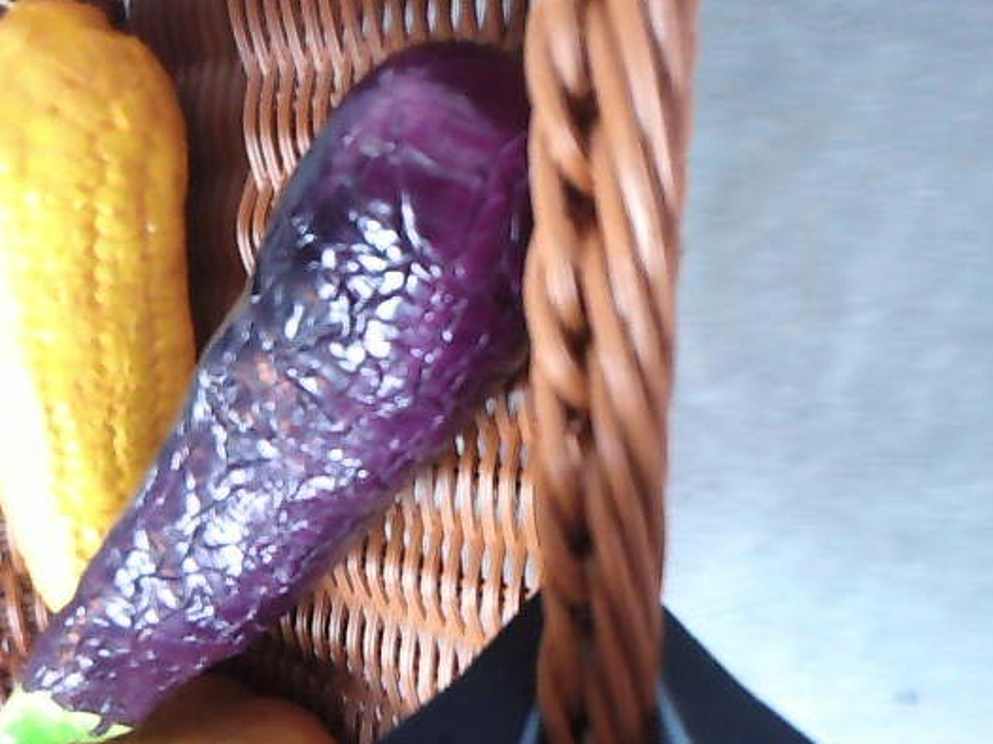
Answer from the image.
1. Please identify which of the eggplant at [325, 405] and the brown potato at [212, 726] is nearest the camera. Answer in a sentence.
Of the two, the eggplant at [325, 405] and the brown potato at [212, 726], the one nearest the camera is the eggplant.
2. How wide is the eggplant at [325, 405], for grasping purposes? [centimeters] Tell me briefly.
Edge to edge, the eggplant at [325, 405] spans 4.0 centimeters.
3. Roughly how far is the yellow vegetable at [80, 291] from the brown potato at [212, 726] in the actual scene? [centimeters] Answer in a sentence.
The straight-line distance between the yellow vegetable at [80, 291] and the brown potato at [212, 726] is 10.3 centimeters.
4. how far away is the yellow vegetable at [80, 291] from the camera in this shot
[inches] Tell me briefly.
The yellow vegetable at [80, 291] sits 7.2 inches from the camera.
